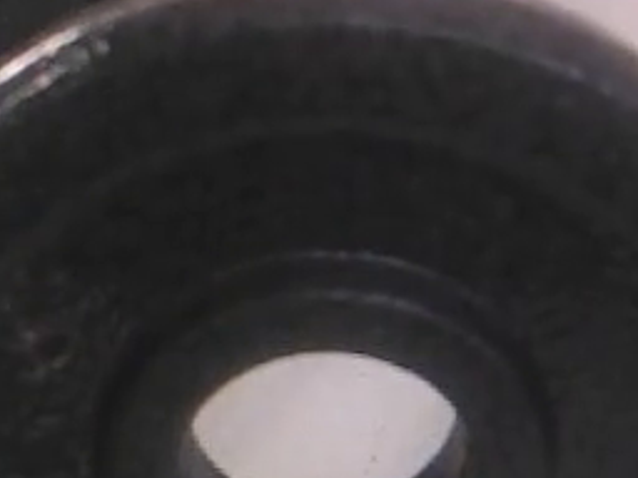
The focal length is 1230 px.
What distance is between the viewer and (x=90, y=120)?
0.088 meters

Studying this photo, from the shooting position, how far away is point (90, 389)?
0.097m

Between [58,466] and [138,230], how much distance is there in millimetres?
21

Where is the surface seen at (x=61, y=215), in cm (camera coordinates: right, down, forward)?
(-1.9, -0.2, 9.1)

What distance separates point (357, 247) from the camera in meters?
0.094

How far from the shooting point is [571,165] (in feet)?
0.299

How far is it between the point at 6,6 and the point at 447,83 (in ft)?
0.528

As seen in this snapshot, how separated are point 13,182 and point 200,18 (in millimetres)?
18

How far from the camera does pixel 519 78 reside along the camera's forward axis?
0.089 meters

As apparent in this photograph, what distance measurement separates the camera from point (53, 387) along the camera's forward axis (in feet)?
0.315

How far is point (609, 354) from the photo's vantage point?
0.318 ft

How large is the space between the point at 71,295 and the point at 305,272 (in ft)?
0.058

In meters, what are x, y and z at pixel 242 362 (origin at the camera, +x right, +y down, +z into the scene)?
(-0.006, 0.010, 0.097)

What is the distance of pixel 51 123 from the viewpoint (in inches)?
3.48

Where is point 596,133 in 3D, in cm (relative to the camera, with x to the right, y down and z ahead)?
(2.0, -0.8, 9.0)

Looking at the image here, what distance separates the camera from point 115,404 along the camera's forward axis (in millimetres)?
97
